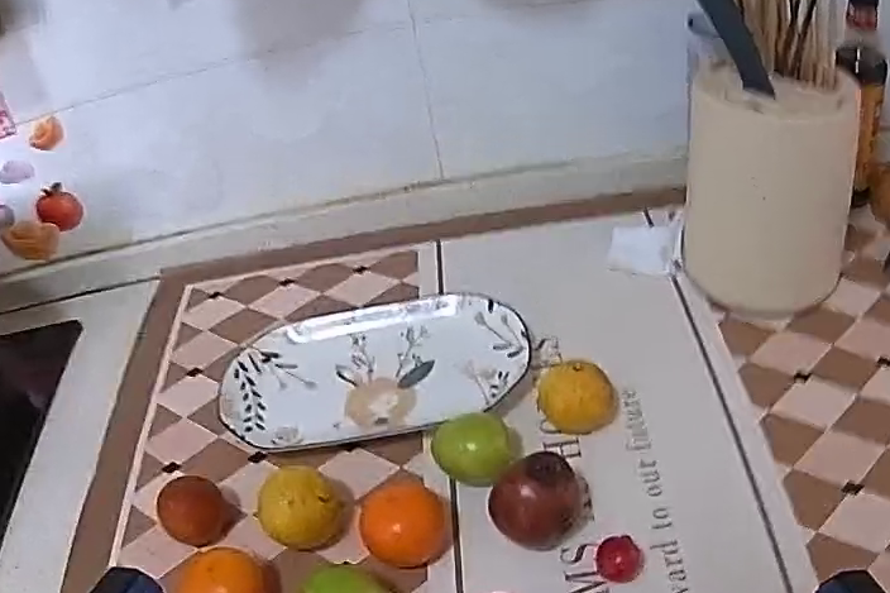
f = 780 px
**Question:** Suppose a fan blew on the cream utensil holder at x=770, y=202 from the side that faces away from the centre of the picture. Which way would it get pushed, left or right?
a: left b: right
**Answer:** a: left

**Question:** Should the camera pan right to bring the yellow fruit at x=302, y=506 to the centre of the shot?
a: no b: yes
**Answer:** a: no

**Question:** From a fixed spot the same distance from both, which of the empty oval patterned plate at x=479, y=329 or the yellow fruit at x=302, y=506 would need more zoom to fill the frame?
a: the empty oval patterned plate b: the yellow fruit
**Answer:** b: the yellow fruit

